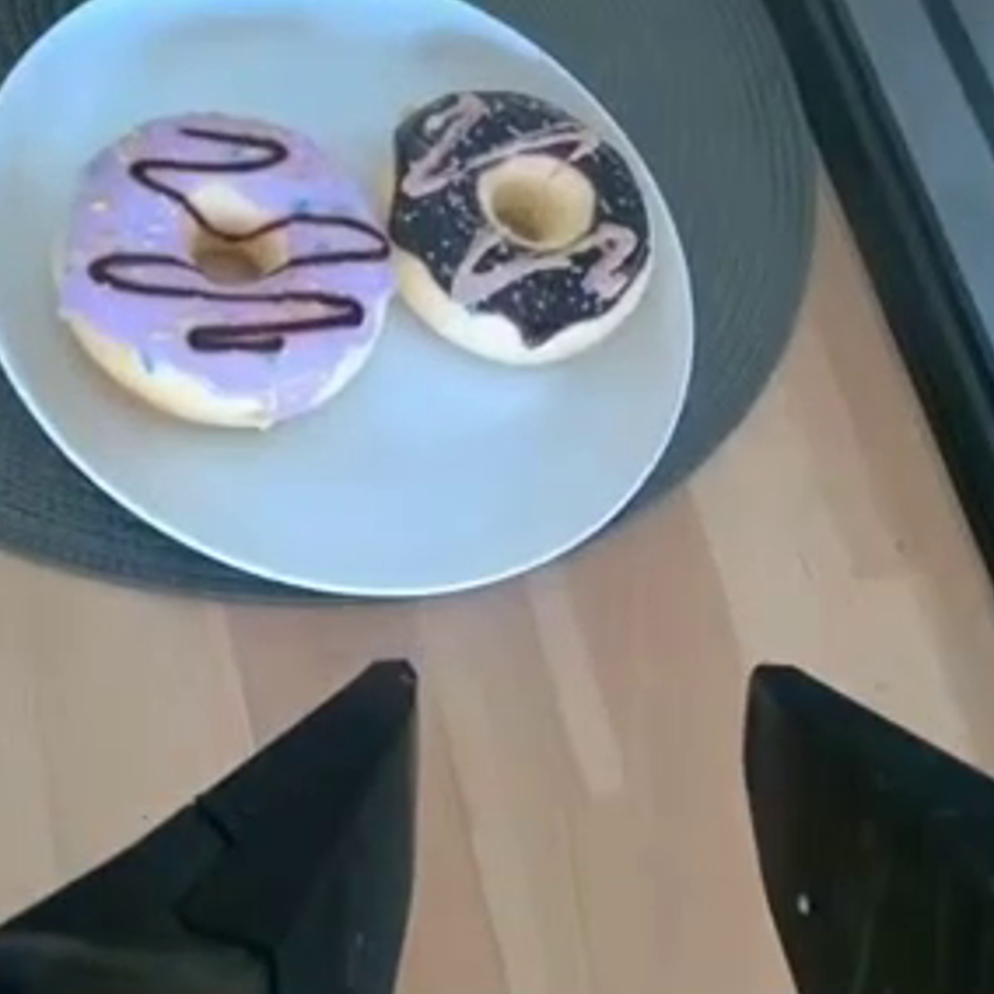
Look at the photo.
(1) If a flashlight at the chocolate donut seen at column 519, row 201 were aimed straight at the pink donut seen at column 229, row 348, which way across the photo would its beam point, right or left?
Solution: Left
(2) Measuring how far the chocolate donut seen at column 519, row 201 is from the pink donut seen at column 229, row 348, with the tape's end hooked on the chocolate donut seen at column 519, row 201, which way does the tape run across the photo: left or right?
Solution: Left
